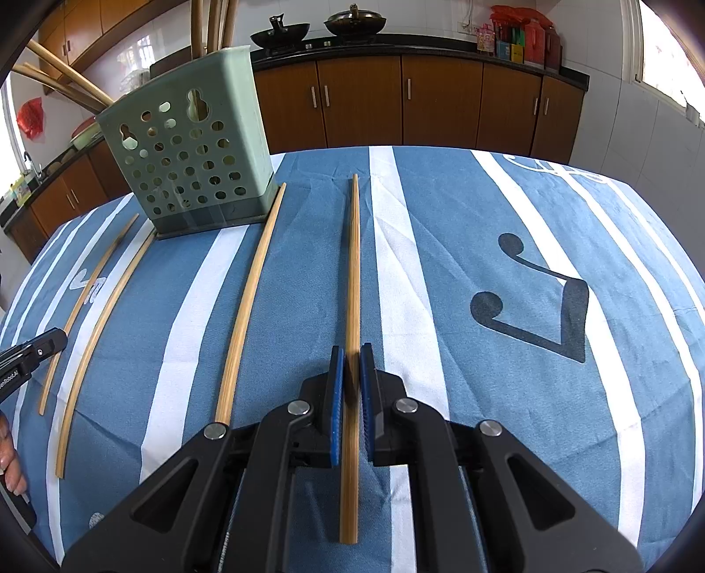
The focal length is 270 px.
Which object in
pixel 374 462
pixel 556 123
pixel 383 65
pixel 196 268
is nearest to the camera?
pixel 374 462

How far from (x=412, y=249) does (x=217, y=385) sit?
0.149 m

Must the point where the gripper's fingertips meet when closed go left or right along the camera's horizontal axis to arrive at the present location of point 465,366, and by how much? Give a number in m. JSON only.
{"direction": "right", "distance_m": 0.056}

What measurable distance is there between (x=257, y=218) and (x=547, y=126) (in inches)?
68.03

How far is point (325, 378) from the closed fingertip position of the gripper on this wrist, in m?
0.032

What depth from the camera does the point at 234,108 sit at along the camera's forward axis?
0.463 ft

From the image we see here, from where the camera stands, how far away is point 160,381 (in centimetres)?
12.7

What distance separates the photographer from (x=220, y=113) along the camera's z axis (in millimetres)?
142

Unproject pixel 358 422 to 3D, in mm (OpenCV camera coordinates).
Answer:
(3, 61, 112)

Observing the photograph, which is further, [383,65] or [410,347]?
[383,65]

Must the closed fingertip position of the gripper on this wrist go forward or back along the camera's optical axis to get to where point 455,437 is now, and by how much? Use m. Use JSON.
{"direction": "back", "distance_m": 0.059}

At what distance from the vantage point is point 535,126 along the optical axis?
1.093 m

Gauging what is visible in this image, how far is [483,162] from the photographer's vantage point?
27.8 cm

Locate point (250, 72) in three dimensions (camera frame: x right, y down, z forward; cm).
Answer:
(-7.7, -16.3, 14.8)

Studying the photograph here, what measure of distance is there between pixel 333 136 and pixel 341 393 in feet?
4.494

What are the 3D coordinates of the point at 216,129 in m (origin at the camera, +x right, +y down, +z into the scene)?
(-0.096, -0.110, 0.151)

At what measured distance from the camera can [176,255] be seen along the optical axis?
202 mm

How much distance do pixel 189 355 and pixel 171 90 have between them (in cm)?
17.8

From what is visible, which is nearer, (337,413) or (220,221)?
(337,413)

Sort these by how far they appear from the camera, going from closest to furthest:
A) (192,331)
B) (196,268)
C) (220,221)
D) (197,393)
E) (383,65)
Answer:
(197,393)
(192,331)
(196,268)
(220,221)
(383,65)

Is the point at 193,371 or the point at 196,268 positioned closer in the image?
the point at 193,371

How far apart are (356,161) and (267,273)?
177 millimetres

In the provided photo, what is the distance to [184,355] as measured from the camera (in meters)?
0.139

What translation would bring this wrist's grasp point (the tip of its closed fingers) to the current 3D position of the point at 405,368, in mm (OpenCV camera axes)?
(25, 4, -1)

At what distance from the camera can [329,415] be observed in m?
0.077

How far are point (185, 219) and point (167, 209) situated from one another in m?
0.021

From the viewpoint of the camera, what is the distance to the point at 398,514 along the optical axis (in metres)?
0.083
